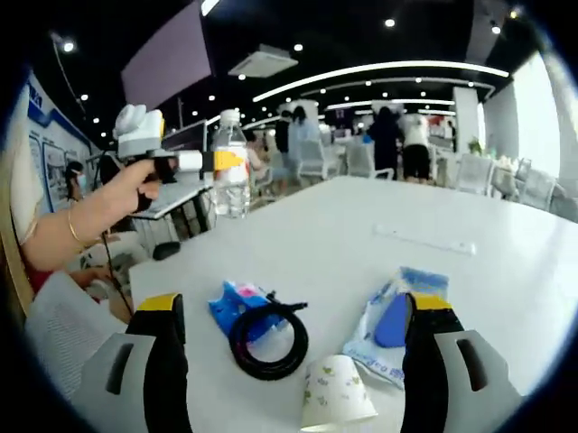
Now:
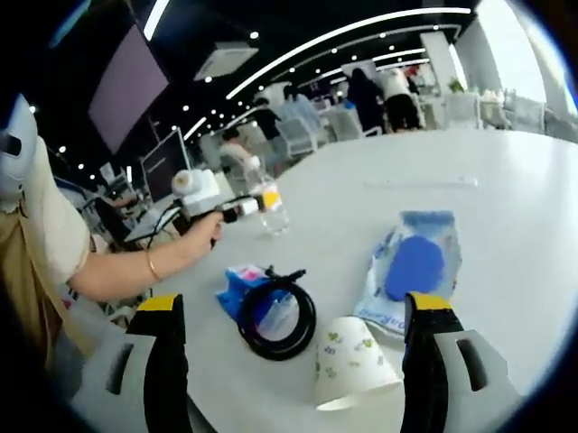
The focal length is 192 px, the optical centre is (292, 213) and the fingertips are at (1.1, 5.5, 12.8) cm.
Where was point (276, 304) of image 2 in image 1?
[273, 329]
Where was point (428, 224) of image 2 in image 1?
[424, 283]
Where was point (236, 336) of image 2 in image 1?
[226, 350]
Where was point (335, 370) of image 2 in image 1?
[326, 399]
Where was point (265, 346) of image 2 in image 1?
[254, 365]
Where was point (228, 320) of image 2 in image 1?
[219, 332]
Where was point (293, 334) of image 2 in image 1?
[285, 359]
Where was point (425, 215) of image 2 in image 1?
[423, 274]
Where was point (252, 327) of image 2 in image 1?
[243, 345]
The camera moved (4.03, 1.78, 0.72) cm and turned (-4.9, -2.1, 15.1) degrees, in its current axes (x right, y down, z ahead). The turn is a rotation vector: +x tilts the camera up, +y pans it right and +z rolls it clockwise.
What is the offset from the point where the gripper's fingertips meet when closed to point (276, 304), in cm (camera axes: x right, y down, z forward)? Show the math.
Match in image 1: (273, 329)
Lens distortion: too large to triangulate
Estimated depth ≈ 22.3 cm
Right of the camera ≈ -2.0 cm
Down from the camera ≈ 11.6 cm
Offset = (right, down, depth) - fingertips = (-2.0, 11.6, 22.3) - (1.1, 5.5, 12.8) = (-3.1, 6.1, 9.5) cm
Between the fingers? no
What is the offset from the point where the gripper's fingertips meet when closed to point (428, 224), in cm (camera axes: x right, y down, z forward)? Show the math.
Match in image 1: (424, 283)
Lens distortion: too large to triangulate
Estimated depth ≈ 24.7 cm
Right of the camera ≈ 21.4 cm
Down from the camera ≈ 1.8 cm
Offset = (right, down, depth) - fingertips = (21.4, 1.8, 24.7) - (1.1, 5.5, 12.8) = (20.3, -3.7, 11.9) cm
Between the fingers? no
